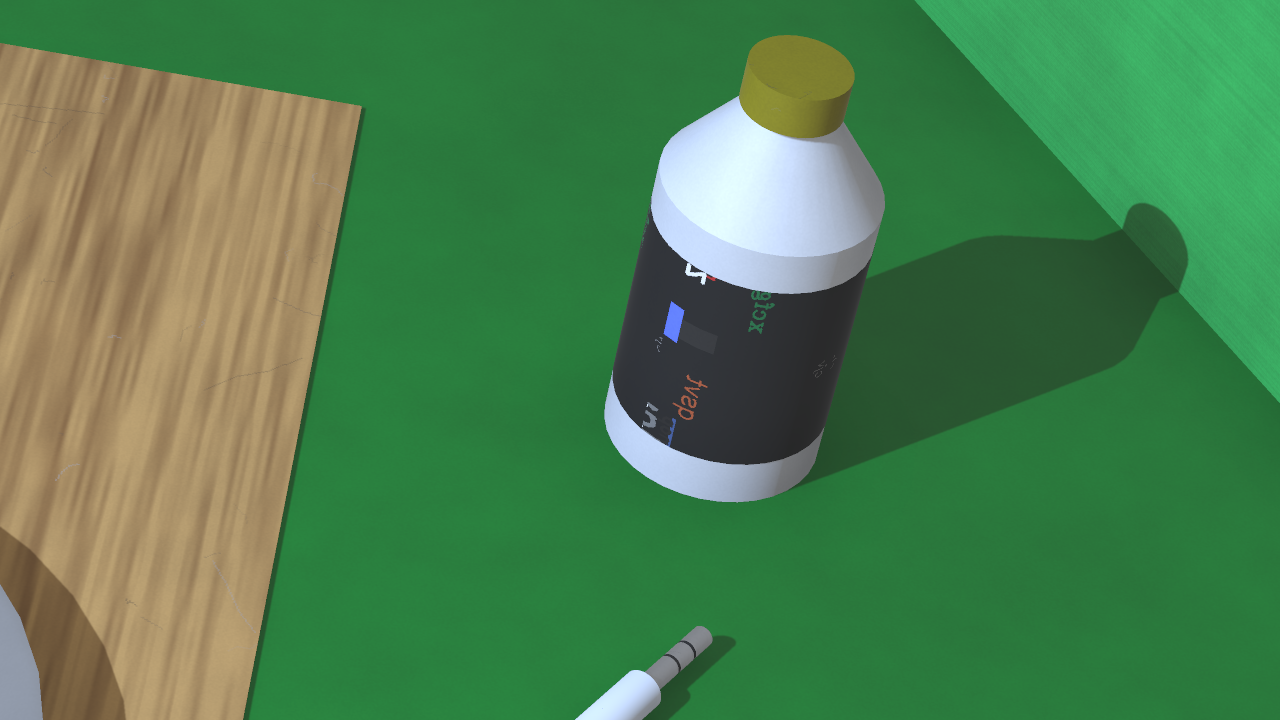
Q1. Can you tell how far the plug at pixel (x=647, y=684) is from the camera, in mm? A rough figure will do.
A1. 999 mm

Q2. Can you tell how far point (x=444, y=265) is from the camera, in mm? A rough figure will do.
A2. 1139 mm

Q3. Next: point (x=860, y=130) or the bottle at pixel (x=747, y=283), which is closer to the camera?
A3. The bottle at pixel (x=747, y=283)

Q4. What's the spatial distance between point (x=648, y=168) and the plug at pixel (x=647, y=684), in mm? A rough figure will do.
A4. 246 mm

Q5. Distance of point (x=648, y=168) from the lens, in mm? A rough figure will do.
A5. 1195 mm

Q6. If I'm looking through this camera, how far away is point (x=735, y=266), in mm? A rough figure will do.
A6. 1023 mm

